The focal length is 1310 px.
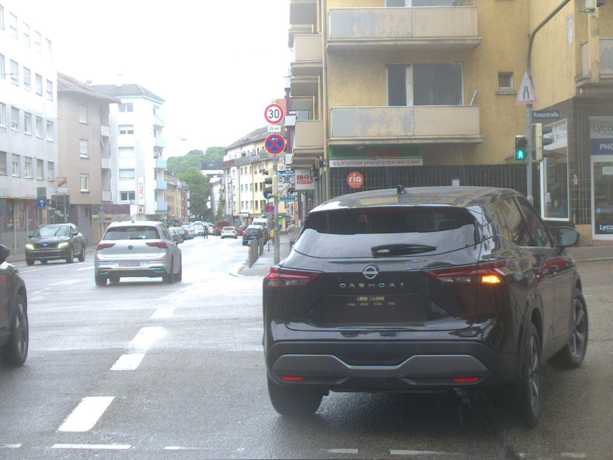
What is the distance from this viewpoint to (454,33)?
38212mm

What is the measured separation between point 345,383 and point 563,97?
29281 mm

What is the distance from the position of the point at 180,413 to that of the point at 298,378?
5.37ft

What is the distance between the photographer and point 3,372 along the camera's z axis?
38.8ft

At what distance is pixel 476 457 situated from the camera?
26.1ft

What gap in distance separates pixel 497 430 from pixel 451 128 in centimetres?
3079

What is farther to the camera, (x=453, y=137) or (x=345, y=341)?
(x=453, y=137)

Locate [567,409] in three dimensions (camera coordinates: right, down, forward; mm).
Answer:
(1894, 1295, 9532)

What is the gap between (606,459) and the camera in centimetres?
792

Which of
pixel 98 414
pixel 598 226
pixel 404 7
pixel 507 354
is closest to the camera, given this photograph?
pixel 507 354

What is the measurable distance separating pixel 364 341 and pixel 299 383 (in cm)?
49

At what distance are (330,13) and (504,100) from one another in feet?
30.4

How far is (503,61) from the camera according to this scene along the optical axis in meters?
39.5

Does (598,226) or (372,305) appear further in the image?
(598,226)

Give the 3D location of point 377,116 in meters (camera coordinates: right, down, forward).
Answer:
(2.06, -3.28, 38.20)

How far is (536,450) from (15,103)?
7132 cm

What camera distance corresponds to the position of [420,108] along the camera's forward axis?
38246mm

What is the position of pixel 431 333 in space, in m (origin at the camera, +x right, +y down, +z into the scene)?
(0.76, 0.63, 8.04)

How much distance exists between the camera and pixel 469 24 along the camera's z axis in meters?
38.3

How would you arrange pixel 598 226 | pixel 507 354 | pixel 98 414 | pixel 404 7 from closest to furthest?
pixel 507 354, pixel 98 414, pixel 598 226, pixel 404 7

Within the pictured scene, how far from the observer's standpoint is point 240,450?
822 centimetres

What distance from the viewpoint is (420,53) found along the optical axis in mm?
39381

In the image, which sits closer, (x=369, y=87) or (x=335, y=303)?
(x=335, y=303)
